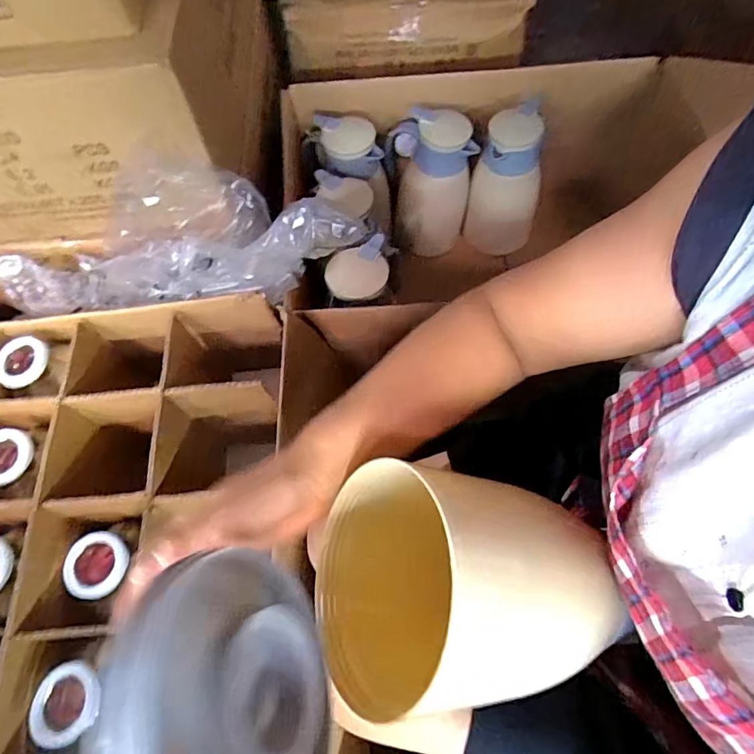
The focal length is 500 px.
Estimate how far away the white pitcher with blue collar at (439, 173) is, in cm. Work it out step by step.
Opposite edges: (421, 106), (438, 256)
Actual size ≈ 27.8 cm
Size in pixels = √((438 − 421)² + (256 − 106)²) = 151 px
Depth = focal length × actual size / size in pixels = 500 × 27.8 / 151 = 92.1 cm
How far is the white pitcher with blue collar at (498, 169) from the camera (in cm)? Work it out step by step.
Opposite edges: (518, 105), (493, 256)
Actual size ≈ 28.1 cm
Size in pixels = √((518 − 493)² + (256 − 105)²) = 153 px
Depth = focal length × actual size / size in pixels = 500 × 28.1 / 153 = 91.8 cm
